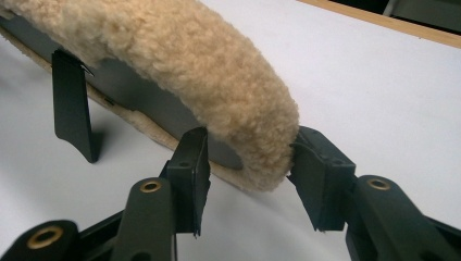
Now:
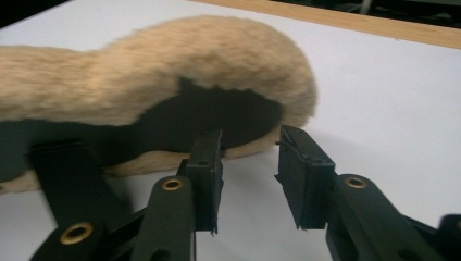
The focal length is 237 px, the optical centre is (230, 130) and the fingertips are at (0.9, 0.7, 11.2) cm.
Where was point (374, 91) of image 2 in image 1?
[395, 75]
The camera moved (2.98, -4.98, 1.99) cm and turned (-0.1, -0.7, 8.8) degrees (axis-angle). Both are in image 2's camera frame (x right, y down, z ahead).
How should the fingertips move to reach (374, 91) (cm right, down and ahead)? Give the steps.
In image 1: (395, 75)
Lens distortion: small
Without the rotation = (395, 75) rotated by (0.1, 0.7, -8.8) degrees = (389, 49)
Parallax in y = 49 - 91 = -42 px
Pixels from centre = 49 - 130 = -81 px
Depth = (focal length * move down - pixels from centre * move ahead) / parallax = (237 * (-4.98) - (-81) * 1.99) / (-42) = (-1180.26 - (-161.19)) / (-42) = -1019.07 / (-42) = 24.3 cm
Right of the camera = (x - centre x) * depth / focal length = (374 - 230) * 24.3 / 237 = 14.8 cm
Down from the camera = (y - centre y) * depth / focal length = (91 - 130) * 24.3 / 237 = -4.0 cm
Offset = (right, down, depth) - fingertips = (14.8, -4.0, 24.3) - (0.9, 0.7, 11.2) = (13.9, -4.7, 13.1) cm
Would the fingertips close on that exact spot? no
